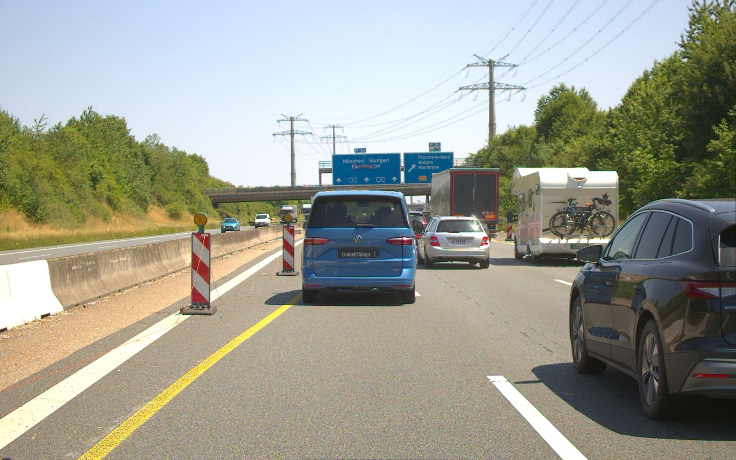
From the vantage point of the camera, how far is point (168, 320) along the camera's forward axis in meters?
18.0

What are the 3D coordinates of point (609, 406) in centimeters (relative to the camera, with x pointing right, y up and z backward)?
(189, -140, -1021)

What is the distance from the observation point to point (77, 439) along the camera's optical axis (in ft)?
28.5

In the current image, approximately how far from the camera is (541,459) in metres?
8.06

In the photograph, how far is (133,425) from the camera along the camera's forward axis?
9.22 metres

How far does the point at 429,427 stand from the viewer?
929cm

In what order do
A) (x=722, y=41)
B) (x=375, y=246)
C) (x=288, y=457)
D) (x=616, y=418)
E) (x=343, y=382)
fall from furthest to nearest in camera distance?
(x=722, y=41), (x=375, y=246), (x=343, y=382), (x=616, y=418), (x=288, y=457)

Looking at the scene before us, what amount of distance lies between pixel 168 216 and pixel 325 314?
8.91 feet

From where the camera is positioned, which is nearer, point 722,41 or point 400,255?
point 400,255

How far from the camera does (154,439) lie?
8.65 metres

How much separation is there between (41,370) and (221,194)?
7.53 metres

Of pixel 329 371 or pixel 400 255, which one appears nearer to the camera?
pixel 329 371

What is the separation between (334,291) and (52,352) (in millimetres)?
7975

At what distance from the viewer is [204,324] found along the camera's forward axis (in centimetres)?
1740

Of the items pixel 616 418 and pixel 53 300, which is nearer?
pixel 616 418

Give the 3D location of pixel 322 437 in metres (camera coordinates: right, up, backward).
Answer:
(-0.29, -1.42, -8.83)

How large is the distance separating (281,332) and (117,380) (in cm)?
472

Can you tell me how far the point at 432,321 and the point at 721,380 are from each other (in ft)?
32.1

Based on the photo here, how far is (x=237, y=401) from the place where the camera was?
33.9 ft

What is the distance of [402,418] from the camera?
31.5ft

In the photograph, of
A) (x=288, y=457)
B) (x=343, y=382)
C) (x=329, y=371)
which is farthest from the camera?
(x=329, y=371)

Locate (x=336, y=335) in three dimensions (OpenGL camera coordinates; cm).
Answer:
(-36, -133, -1601)

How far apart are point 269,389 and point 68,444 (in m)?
3.10
